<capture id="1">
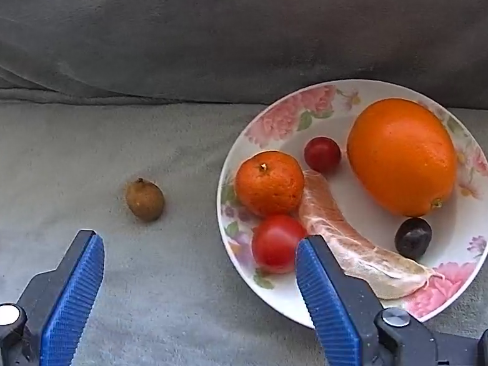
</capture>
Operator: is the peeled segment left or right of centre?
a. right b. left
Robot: a.
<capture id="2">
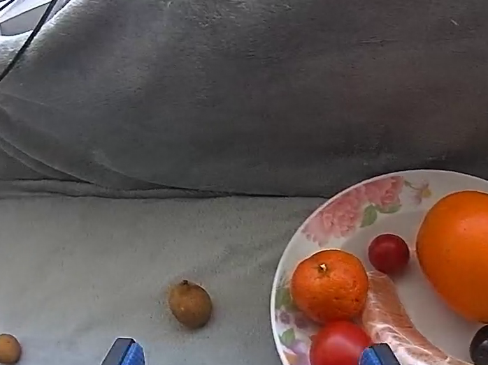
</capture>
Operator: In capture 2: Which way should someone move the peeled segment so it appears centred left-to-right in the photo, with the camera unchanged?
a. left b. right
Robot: a.
